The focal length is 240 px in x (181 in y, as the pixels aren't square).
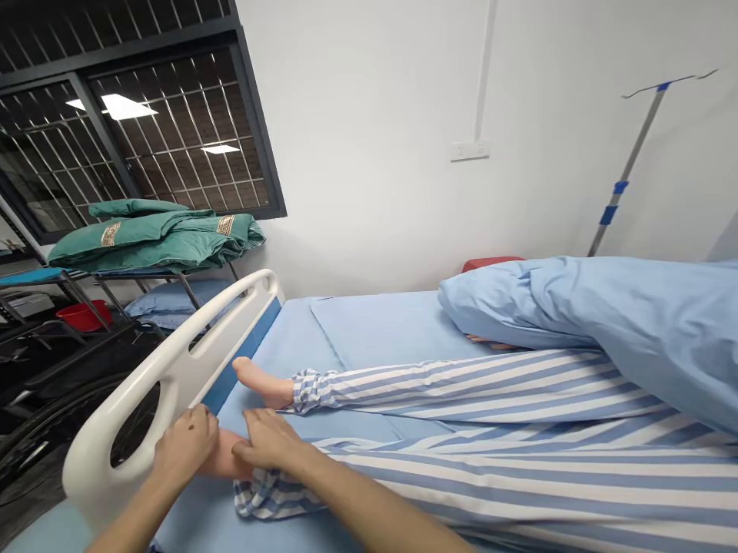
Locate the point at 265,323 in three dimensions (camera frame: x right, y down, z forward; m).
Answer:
(-0.382, 0.233, 0.827)

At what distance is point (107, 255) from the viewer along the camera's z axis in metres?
0.905

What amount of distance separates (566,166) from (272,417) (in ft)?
5.531

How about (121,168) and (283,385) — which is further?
(121,168)

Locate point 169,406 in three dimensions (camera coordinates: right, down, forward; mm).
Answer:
(-365, 320, 374)

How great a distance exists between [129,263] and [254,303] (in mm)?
818

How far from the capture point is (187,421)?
0.309 metres

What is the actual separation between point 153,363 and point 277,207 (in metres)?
1.233

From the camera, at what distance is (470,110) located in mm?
1151

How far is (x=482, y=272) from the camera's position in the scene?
2.557 ft

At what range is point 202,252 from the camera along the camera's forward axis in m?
0.887

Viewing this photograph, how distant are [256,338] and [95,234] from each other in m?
1.066

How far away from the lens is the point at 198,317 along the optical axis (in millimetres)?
462

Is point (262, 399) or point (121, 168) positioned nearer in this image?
point (262, 399)

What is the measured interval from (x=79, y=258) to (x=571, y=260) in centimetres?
187.9

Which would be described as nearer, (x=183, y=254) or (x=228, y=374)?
(x=228, y=374)

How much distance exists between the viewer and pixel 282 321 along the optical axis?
0.880 meters

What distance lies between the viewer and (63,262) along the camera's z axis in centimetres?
88.9

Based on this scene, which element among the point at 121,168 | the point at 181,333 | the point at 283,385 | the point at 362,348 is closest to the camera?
the point at 181,333

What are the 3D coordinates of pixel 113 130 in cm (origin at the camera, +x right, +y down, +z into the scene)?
(-136.6, -104.9, 101.8)

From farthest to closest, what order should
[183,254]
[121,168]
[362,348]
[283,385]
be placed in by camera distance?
1. [121,168]
2. [183,254]
3. [362,348]
4. [283,385]

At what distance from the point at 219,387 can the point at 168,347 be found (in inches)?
8.89

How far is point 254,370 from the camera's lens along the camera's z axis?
1.648 feet
